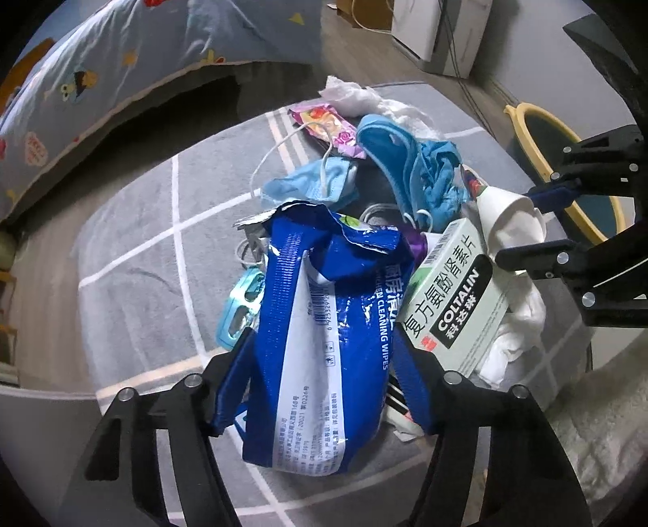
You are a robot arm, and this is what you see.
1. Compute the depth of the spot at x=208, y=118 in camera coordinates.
585 mm
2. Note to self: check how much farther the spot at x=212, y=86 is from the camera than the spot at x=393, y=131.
527 mm
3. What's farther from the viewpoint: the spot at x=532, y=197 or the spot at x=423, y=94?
the spot at x=423, y=94
